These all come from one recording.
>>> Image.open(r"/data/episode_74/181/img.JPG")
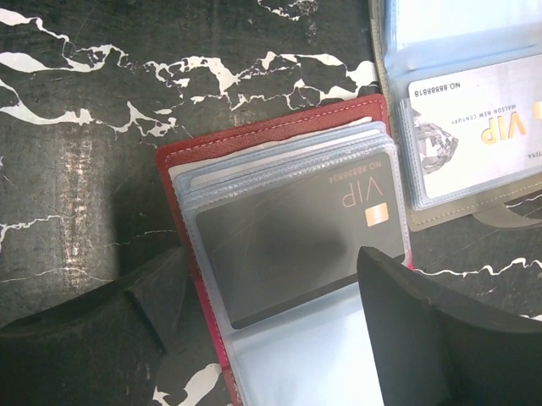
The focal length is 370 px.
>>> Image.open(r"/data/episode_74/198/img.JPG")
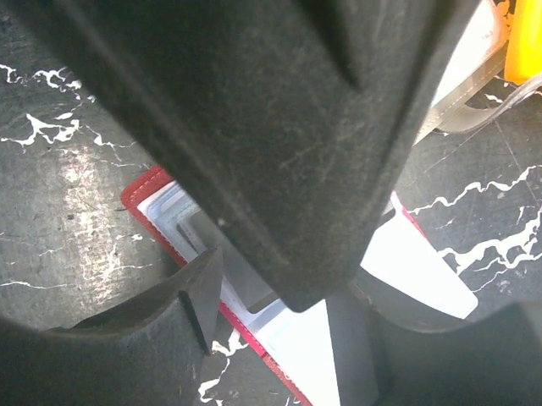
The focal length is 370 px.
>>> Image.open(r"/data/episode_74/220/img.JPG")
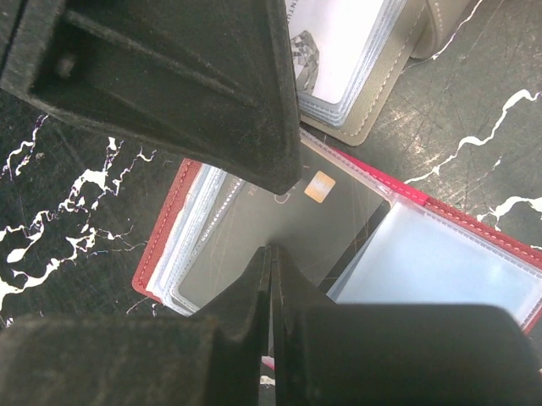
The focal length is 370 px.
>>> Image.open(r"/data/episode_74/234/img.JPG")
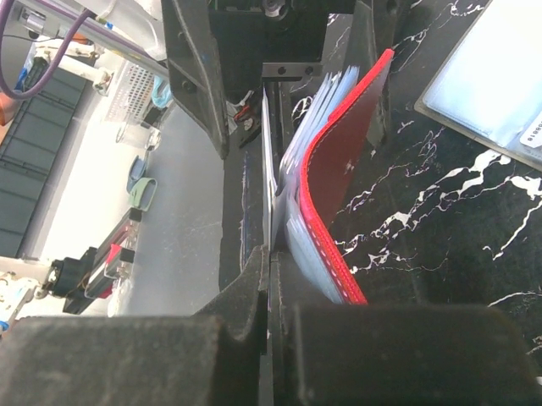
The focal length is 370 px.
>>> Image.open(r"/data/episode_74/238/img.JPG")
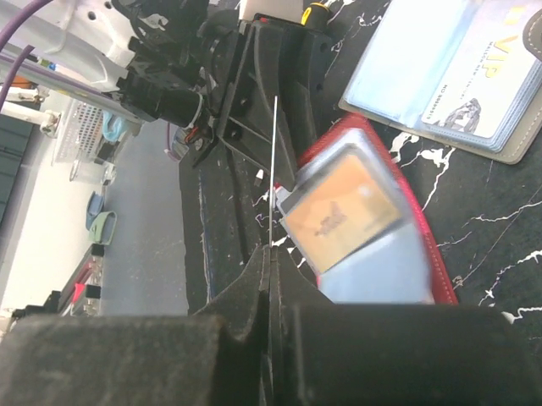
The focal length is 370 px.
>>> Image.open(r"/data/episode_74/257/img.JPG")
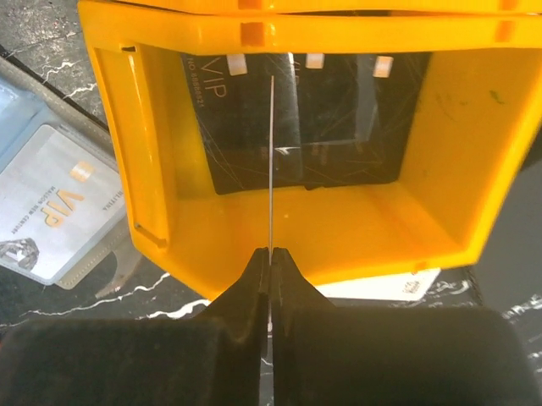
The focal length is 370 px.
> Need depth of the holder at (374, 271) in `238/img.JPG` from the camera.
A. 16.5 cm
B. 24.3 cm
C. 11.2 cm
B
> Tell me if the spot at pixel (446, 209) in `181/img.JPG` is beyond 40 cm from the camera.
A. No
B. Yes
A
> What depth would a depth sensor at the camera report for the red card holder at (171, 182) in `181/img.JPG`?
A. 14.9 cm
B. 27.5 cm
A
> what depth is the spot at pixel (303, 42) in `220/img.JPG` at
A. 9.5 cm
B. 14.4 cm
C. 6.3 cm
B
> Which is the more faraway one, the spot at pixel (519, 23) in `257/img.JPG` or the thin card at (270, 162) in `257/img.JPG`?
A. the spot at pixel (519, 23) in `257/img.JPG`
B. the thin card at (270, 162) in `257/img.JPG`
B
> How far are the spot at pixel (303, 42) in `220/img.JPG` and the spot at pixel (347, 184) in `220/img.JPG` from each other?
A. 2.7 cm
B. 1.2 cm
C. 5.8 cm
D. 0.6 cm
C
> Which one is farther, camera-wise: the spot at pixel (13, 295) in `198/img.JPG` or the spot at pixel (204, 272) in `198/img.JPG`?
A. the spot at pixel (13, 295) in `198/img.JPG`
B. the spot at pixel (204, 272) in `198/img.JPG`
A
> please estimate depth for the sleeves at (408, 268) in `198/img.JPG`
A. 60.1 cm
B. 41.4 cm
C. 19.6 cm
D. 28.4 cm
C
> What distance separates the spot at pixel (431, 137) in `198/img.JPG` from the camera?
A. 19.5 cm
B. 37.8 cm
A
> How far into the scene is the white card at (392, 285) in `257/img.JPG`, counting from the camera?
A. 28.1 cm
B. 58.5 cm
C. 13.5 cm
A
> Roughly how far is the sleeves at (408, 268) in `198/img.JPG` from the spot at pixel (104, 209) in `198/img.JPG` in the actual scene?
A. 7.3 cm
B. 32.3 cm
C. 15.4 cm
C
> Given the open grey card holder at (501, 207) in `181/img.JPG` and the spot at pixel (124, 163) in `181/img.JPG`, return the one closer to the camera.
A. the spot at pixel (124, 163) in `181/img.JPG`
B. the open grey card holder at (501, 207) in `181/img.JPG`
A
